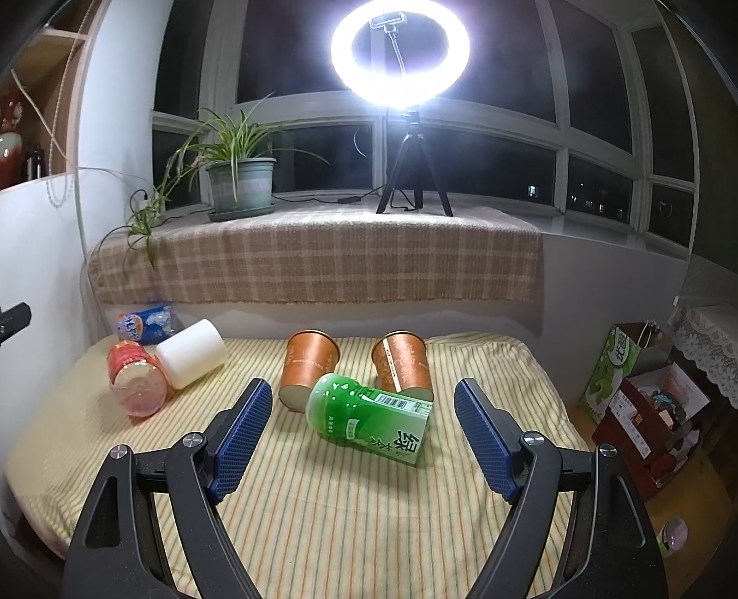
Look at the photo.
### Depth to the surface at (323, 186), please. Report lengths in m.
I'd estimate 1.105m.

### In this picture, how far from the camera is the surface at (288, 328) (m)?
Around 0.475m.

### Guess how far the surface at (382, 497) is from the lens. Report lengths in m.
Roughly 0.210m from the viewpoint.

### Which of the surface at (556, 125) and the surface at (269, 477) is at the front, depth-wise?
I'd say the surface at (269, 477).

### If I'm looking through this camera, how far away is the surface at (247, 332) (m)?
I'd say 0.478m.

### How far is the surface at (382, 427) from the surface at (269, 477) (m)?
My estimate is 0.122m.

